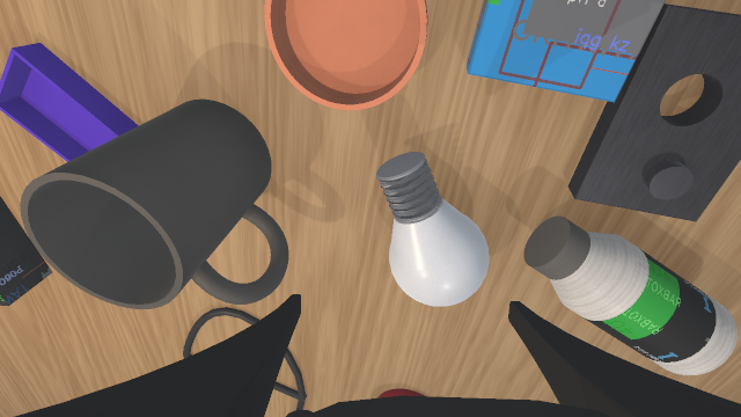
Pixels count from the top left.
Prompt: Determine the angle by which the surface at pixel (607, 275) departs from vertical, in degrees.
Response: 51 deg

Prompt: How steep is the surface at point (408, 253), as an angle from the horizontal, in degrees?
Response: 38 deg

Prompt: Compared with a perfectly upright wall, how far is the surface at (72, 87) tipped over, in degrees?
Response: 1 deg

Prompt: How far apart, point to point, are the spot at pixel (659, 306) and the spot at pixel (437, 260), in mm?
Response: 106 millimeters

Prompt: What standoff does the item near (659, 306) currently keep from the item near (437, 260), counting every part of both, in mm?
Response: 19 millimeters

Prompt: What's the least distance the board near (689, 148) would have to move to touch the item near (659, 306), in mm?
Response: 10 millimeters

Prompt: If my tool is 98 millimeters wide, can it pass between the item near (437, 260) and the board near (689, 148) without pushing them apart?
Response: No

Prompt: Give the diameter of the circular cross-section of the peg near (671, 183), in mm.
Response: 17 millimeters

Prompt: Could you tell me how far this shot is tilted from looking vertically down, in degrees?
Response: 34 deg

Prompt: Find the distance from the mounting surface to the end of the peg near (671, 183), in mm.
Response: 6 millimeters

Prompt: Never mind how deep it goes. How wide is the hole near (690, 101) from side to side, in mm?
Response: 22 millimeters

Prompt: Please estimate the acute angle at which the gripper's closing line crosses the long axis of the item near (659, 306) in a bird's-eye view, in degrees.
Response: 30 deg

